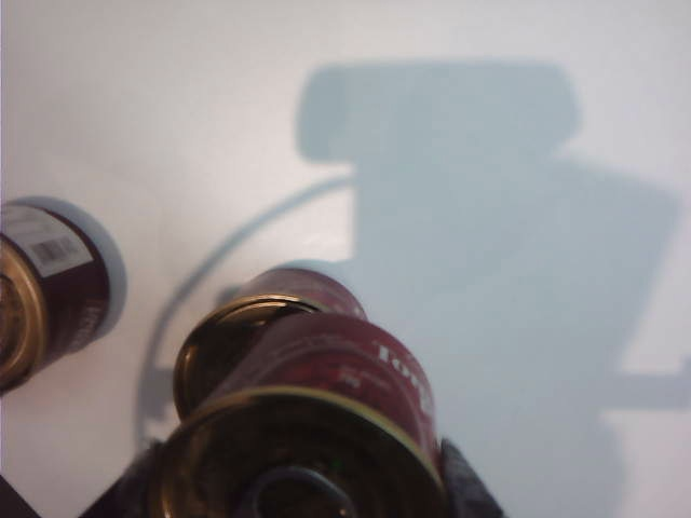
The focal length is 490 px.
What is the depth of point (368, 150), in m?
0.157
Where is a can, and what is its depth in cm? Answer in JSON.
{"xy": [282, 291], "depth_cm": 13.2}
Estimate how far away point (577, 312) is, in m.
0.165
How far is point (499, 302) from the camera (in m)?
0.165
